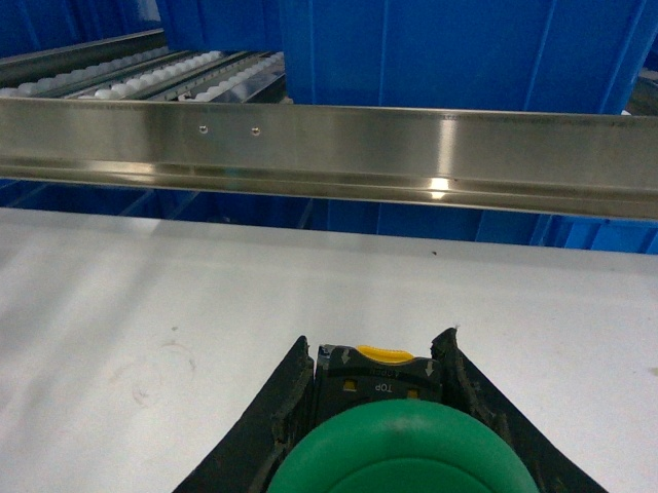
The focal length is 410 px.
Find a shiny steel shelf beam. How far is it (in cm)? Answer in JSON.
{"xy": [590, 164], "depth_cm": 38.5}
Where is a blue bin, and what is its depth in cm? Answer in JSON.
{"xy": [517, 55], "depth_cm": 36.0}
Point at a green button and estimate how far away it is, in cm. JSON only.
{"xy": [401, 446], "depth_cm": 6.3}
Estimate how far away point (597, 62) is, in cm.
35.5
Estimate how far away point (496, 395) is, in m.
0.075
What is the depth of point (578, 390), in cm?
36.3
